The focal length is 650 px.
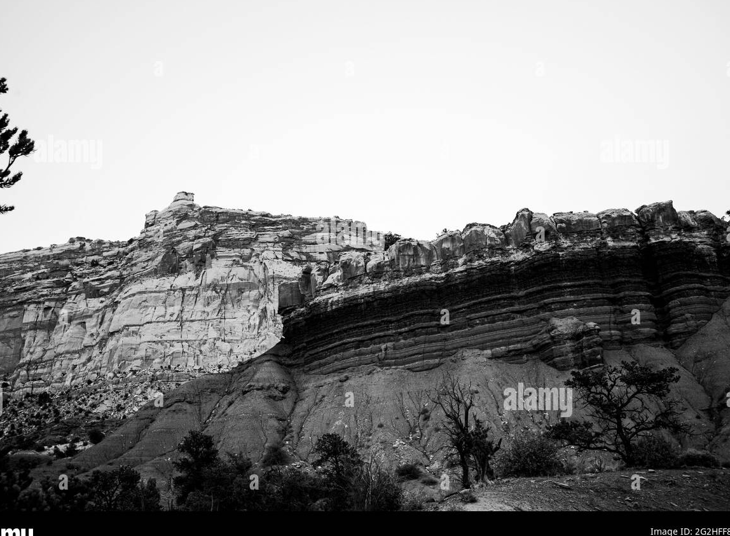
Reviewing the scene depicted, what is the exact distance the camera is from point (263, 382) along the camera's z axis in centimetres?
7445

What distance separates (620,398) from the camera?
35.3 meters

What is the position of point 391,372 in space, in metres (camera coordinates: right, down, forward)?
(2.78, 11.08, 69.20)

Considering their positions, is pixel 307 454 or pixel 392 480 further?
pixel 307 454

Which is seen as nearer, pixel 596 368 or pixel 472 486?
pixel 472 486

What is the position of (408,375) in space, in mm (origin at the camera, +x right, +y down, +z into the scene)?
(4532, 11203, 68361)

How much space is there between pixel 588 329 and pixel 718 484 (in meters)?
40.3

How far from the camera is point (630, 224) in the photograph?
69.9 m

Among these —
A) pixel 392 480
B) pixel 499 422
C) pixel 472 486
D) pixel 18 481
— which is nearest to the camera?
pixel 18 481

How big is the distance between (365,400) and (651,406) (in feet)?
85.7

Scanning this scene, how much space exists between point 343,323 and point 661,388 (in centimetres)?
4192

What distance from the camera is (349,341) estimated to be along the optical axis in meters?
75.3

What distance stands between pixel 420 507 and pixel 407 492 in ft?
77.7

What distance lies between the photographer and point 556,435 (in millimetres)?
38590

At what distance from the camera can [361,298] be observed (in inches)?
3028

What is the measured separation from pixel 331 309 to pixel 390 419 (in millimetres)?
20353

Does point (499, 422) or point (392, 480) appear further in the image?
point (499, 422)

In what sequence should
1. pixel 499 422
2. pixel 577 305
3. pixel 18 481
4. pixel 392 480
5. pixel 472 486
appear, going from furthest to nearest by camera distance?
1. pixel 577 305
2. pixel 499 422
3. pixel 392 480
4. pixel 472 486
5. pixel 18 481

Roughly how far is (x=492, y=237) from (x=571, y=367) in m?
18.4

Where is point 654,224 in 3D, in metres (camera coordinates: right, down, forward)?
(30.51, -4.55, 69.62)

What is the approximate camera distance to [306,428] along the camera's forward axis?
6509 cm

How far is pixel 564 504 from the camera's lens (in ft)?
71.5

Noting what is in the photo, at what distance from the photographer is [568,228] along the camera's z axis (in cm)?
7168
